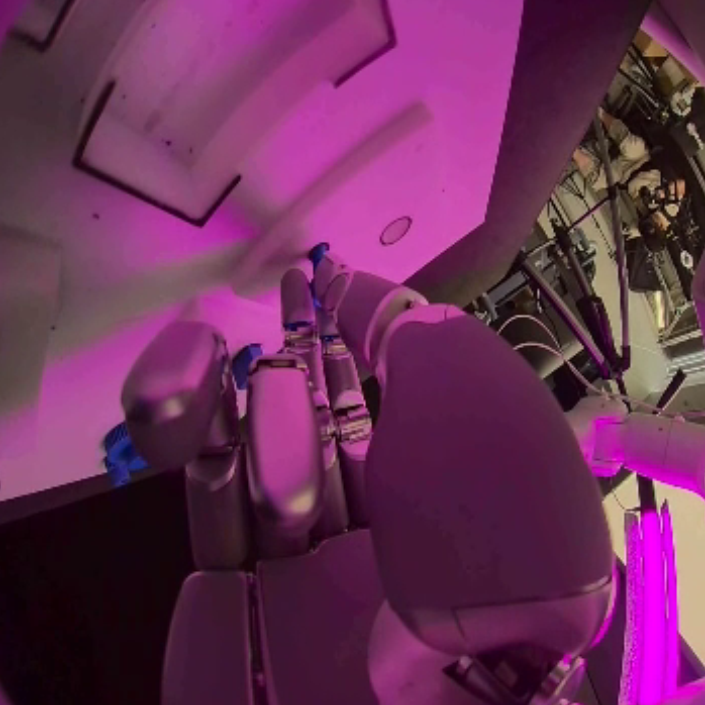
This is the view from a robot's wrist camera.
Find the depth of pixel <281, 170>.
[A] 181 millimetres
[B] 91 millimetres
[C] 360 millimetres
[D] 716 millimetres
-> B
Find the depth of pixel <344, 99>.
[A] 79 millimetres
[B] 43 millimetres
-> A
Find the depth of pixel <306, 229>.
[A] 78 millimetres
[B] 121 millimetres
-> B
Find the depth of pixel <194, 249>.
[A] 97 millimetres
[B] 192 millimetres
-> A
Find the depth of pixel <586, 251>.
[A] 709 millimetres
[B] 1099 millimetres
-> B
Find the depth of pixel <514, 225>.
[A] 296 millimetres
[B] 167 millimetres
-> A
